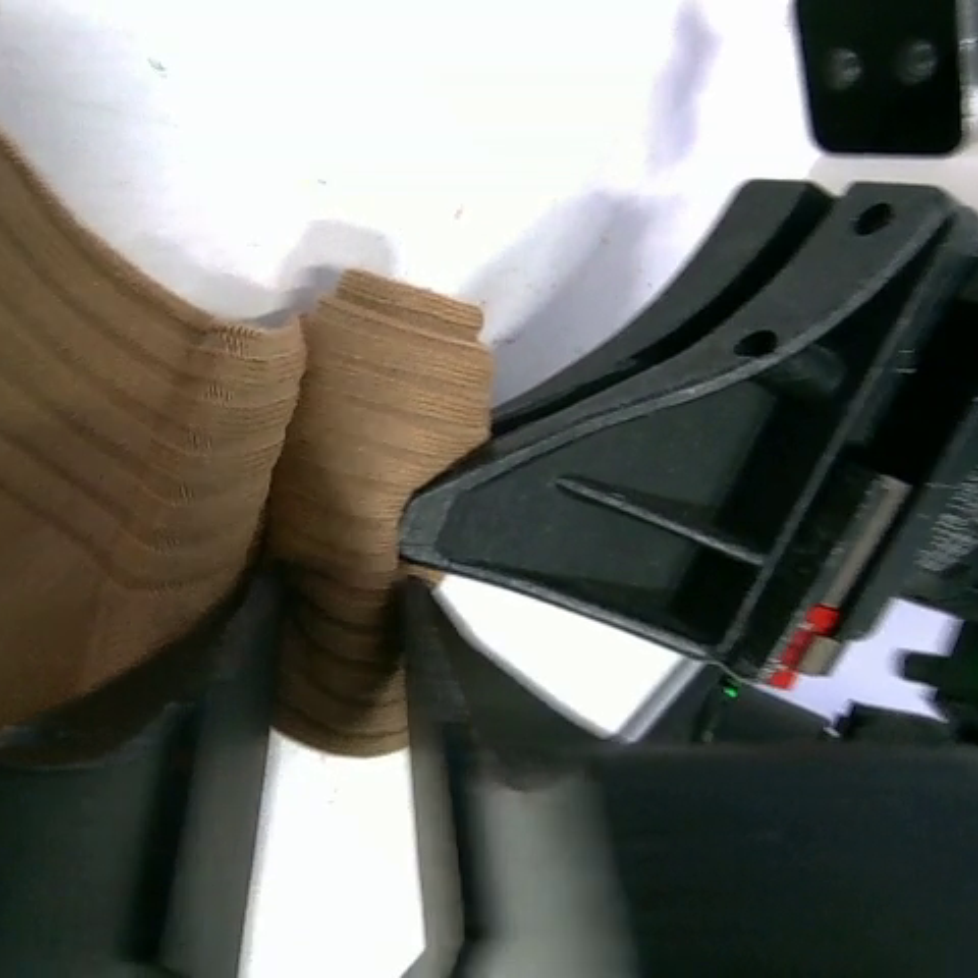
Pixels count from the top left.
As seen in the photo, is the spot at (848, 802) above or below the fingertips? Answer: below
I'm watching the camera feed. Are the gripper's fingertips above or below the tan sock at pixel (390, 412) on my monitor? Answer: below
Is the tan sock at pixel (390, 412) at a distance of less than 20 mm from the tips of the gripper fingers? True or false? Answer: false
